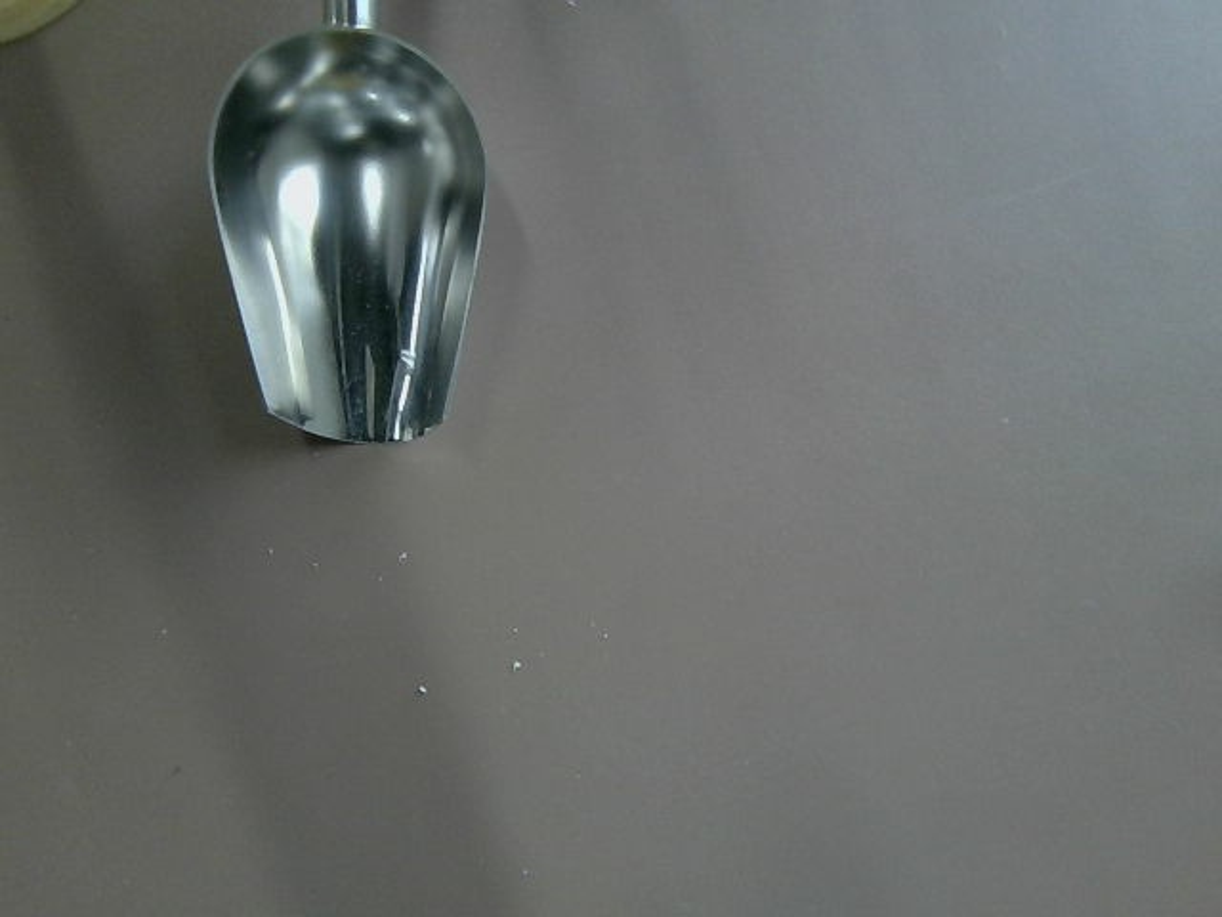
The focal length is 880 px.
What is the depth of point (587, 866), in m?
0.368
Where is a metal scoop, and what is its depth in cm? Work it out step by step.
Position in the image: (346, 142)
Edge pixels: (218, 220), (480, 220)
Size in the image = 480 - 218 = 262 px
Physical size: about 9.3 cm
Distance from the camera = focal length * physical size / size in the image = 880 * 9.3 / 262 = 31.2 cm
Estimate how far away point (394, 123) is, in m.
0.317
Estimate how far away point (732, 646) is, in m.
0.364
